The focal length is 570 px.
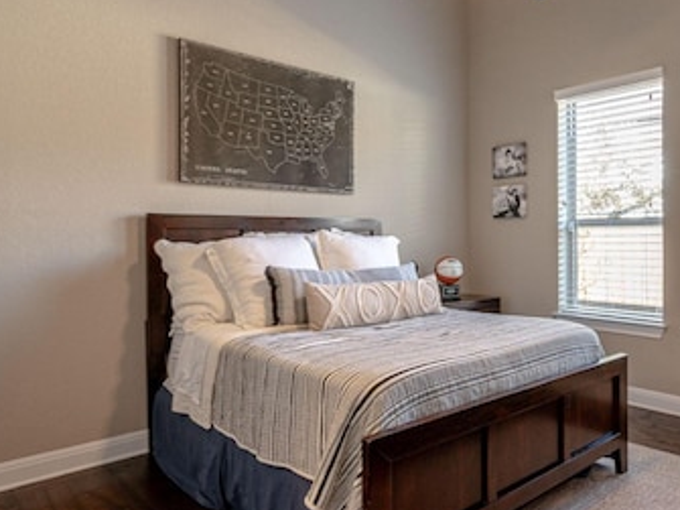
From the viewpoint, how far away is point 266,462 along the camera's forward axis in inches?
82.7

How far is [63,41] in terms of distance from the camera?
2.98 meters

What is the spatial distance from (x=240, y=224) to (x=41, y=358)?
3.61 ft

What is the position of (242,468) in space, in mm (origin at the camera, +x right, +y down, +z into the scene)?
(-332, 783, 2283)

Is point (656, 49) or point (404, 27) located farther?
point (404, 27)

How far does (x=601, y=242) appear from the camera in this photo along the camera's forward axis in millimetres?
3624

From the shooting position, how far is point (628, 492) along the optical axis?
7.46 feet

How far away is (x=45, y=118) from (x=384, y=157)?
2.01 m

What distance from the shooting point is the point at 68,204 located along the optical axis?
9.94 feet

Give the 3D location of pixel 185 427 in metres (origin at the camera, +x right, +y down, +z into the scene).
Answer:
(-0.64, 0.75, 2.77)

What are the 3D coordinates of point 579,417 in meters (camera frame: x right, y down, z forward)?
(1.00, 0.68, 2.28)

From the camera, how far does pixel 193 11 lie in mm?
3301

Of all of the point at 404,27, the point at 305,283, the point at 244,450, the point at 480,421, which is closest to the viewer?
the point at 480,421

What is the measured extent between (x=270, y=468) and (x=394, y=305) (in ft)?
3.21

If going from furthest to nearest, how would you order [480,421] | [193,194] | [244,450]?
[193,194] > [244,450] > [480,421]

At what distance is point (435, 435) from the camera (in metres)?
1.77

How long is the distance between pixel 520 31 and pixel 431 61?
715mm

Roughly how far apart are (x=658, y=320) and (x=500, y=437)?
1.93 m

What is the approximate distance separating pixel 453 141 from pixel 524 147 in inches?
24.6

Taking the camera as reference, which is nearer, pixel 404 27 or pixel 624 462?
pixel 624 462

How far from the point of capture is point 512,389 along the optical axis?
6.67ft

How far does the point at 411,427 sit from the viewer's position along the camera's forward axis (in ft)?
5.64

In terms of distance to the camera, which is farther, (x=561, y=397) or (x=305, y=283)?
(x=305, y=283)
